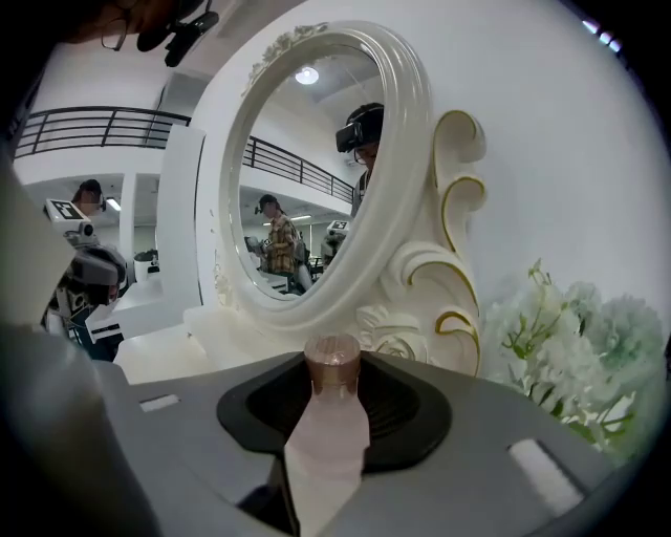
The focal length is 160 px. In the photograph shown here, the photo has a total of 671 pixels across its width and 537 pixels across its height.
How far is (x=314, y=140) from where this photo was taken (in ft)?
10.972

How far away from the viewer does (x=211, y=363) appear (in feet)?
0.994

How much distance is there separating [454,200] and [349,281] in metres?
0.124

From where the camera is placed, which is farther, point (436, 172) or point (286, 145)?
point (286, 145)

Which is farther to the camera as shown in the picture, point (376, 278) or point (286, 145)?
point (286, 145)

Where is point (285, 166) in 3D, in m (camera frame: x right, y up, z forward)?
(-1.201, 2.426, 3.201)

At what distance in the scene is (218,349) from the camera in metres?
0.334

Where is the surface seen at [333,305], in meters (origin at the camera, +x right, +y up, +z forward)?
(-0.004, -0.041, 0.180)

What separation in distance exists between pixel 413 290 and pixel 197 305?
1.306 meters

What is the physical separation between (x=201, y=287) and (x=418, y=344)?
1.262 meters

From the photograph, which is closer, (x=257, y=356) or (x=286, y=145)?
(x=257, y=356)

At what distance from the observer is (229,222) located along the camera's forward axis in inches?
14.81

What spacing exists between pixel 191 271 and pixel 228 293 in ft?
2.557

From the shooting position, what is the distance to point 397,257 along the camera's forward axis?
0.141 meters

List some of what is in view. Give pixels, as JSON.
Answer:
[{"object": "small container", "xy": [333, 425]}]

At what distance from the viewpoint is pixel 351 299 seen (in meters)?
0.167

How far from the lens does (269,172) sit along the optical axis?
3070 mm

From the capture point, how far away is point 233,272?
36.0 cm
